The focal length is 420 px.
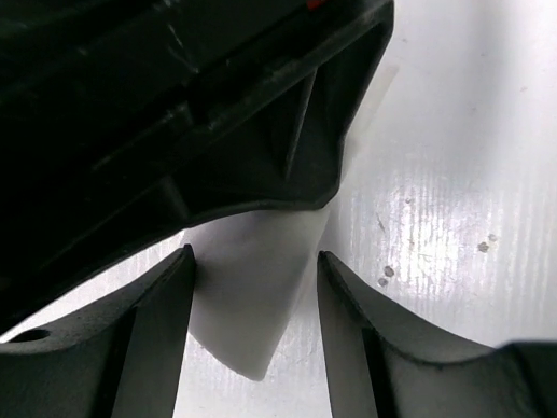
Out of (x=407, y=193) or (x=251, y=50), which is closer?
(x=251, y=50)

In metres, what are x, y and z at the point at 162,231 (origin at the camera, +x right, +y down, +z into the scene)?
(-0.023, 0.004, 0.083)

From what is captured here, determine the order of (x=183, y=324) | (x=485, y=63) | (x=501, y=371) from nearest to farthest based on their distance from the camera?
(x=501, y=371), (x=183, y=324), (x=485, y=63)

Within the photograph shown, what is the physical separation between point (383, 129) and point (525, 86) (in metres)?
0.056

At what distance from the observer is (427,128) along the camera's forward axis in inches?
6.63

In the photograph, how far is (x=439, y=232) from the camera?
17.2 cm

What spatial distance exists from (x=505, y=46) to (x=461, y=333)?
4.55 inches

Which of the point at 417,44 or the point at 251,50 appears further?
the point at 417,44

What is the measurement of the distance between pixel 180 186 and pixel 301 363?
122mm

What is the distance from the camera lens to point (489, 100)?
16.5 cm

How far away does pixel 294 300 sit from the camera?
0.150 meters

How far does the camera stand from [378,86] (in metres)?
0.169

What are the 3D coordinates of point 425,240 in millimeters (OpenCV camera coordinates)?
(60, 13, 173)

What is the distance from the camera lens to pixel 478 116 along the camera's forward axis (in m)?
0.166

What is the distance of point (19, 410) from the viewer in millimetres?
52

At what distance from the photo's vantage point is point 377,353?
0.068 metres

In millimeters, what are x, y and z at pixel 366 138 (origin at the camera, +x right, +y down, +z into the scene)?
(36, -29, 171)

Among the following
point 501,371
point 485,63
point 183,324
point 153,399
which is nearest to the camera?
point 501,371

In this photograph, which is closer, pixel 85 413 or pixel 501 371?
pixel 501 371

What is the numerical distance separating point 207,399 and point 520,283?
0.470ft

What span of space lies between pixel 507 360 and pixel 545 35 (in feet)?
0.554

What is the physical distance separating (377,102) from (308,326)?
9.8cm

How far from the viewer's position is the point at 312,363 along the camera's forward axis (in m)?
0.183
